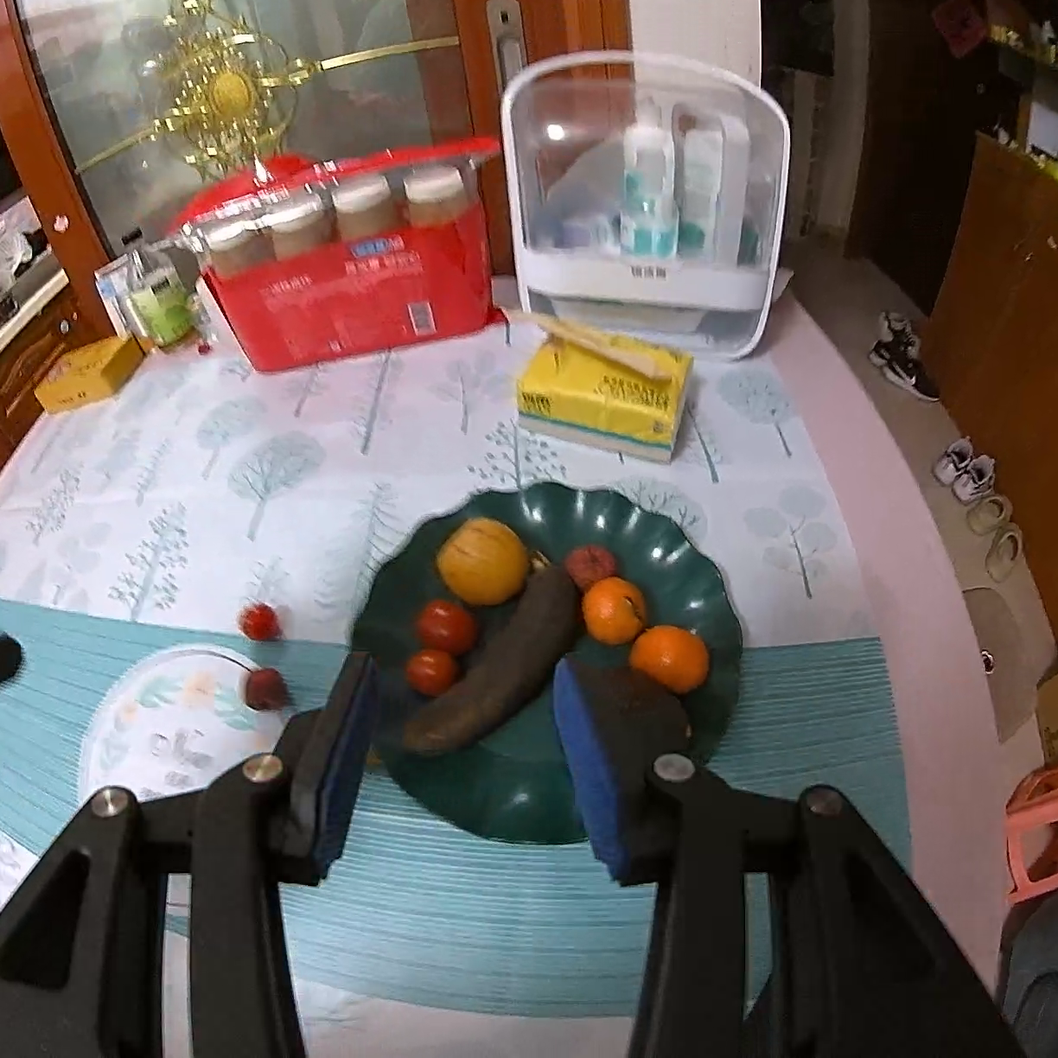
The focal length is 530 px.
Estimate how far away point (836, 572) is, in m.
0.320
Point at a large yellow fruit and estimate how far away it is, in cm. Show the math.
Pixel: (485, 564)
Edge pixels: (452, 535), (517, 593)
Span in the image = sqrt((517 - 452)^2 + (593 - 535)^2) = 87 px
Real span: about 5.3 cm
Distance from the camera = focal length * real span / span in the image = 530 * 5.3 / 87 = 32.3 cm
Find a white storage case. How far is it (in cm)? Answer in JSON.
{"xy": [705, 299], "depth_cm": 40.9}
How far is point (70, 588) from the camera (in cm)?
41.1
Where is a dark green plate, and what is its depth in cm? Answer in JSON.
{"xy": [504, 787], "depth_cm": 26.7}
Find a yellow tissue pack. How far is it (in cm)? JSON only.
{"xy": [590, 388], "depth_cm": 39.0}
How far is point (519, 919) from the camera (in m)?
0.227
